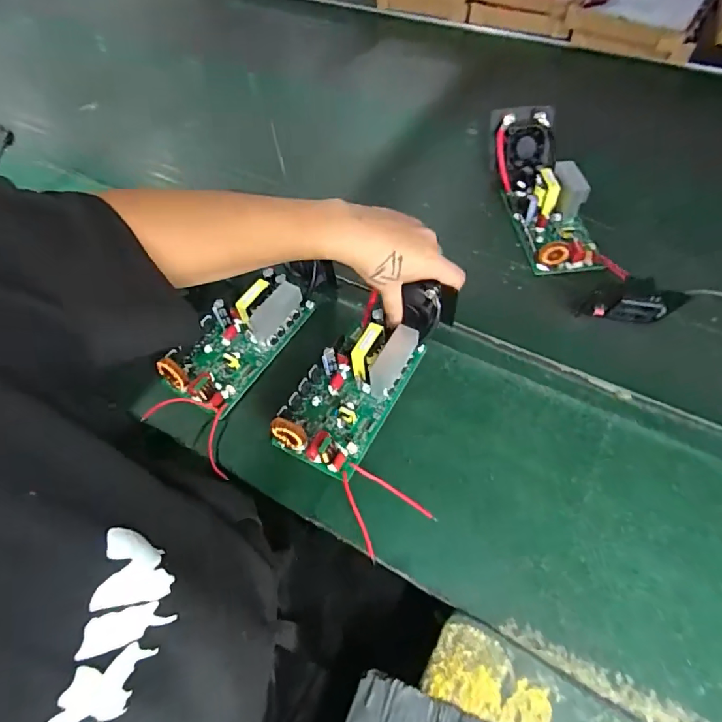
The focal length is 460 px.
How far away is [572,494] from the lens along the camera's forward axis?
1.459 ft

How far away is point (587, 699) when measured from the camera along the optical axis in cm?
35.8

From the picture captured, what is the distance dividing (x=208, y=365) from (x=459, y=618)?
1.234 feet

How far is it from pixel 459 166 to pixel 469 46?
0.255 meters

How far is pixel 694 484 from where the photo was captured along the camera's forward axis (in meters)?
0.447

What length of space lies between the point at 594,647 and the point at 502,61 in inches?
43.11

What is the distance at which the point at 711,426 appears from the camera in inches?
18.77

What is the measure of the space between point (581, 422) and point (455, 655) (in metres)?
0.258

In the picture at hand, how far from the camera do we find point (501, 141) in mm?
692

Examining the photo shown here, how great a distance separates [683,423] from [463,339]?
245 mm

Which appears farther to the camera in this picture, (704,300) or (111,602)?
(704,300)

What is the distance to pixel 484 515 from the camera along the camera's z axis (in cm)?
44.5

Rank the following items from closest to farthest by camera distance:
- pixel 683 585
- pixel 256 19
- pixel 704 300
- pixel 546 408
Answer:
pixel 683 585, pixel 546 408, pixel 704 300, pixel 256 19

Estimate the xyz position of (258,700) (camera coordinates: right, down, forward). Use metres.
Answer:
(-0.081, 0.269, 0.364)

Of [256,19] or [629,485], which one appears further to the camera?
[256,19]

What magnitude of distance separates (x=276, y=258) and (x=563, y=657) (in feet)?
1.350

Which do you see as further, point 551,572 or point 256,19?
point 256,19

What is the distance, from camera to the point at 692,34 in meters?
0.823

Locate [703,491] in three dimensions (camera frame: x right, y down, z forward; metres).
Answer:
(0.330, 0.126, 0.443)

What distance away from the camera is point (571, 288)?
23.87 inches

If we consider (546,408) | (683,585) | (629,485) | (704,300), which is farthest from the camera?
(704,300)

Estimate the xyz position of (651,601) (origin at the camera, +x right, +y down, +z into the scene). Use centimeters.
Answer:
(25.0, 20.7, 39.6)

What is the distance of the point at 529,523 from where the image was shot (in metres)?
0.434
